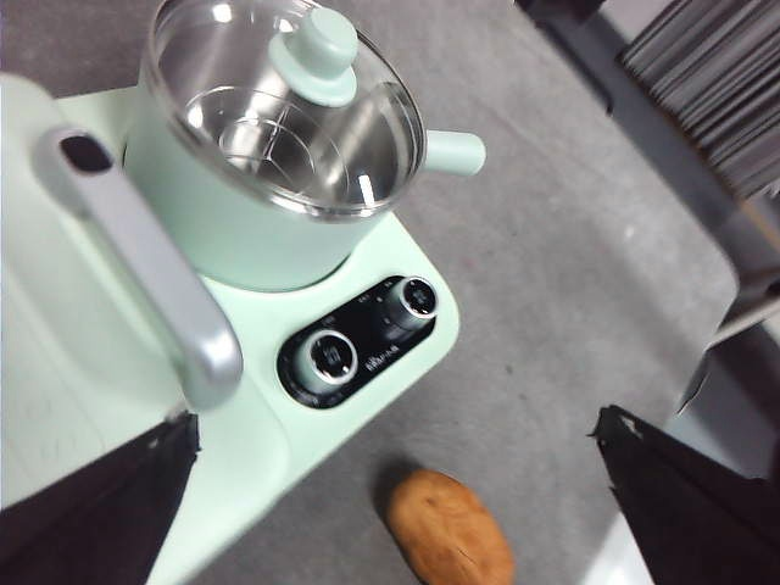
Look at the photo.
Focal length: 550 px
Looking at the image, how far left or right of the fingertips is the knob at pixel x=326, y=358?
=> 0.043 meters to the left
Which is nearer the gripper: the appliance at pixel x=120, y=340, or the lid at pixel x=305, y=84?
=> The appliance
